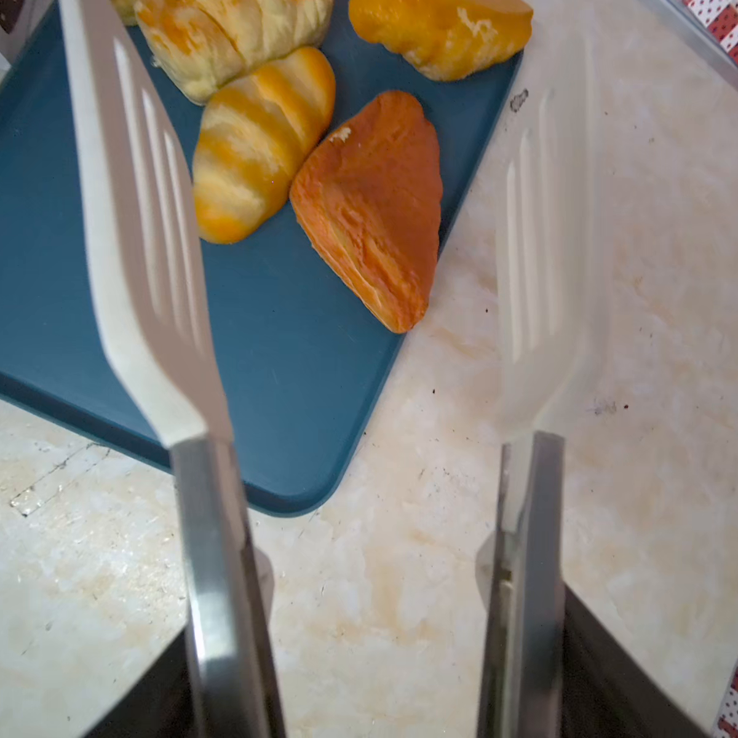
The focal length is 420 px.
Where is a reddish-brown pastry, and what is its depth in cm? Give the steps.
Pixel: (366, 190)
Edges: (332, 132), (436, 262)
Span in the image = √((436 - 332)² + (262 - 132)²) = 166 px
True span ≈ 10.1 cm
Depth = focal length × true span / span in the image = 420 × 10.1 / 166 = 25.6 cm
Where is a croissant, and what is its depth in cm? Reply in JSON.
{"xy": [268, 116], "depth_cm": 23.8}
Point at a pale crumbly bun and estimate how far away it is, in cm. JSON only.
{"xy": [211, 39], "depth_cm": 22.8}
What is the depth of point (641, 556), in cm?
32.0
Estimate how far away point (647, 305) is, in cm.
33.5
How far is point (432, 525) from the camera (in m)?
0.287
